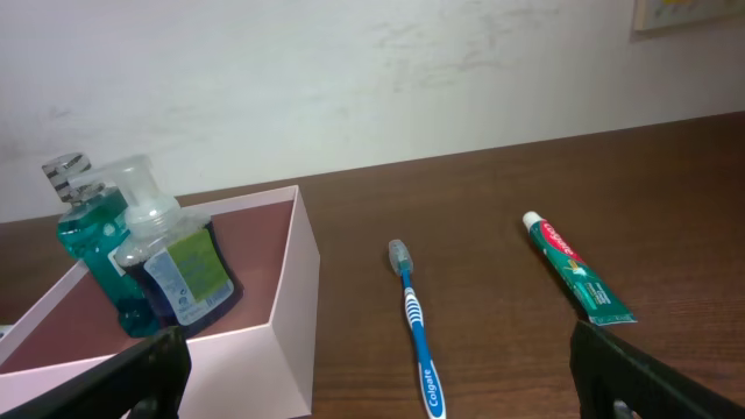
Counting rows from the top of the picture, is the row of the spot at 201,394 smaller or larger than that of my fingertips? Larger.
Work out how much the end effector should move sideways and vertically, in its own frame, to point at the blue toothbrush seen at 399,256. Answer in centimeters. 2.8 cm right; 12.6 cm down.
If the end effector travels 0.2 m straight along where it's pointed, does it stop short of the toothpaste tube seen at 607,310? Nope.
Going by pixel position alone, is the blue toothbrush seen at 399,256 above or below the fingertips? Above.
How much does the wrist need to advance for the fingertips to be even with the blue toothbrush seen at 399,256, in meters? Approximately 0.246 m.
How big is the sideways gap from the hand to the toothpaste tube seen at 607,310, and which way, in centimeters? 17.8 cm right.
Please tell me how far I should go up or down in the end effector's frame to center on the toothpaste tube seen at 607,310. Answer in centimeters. 11.6 cm down.
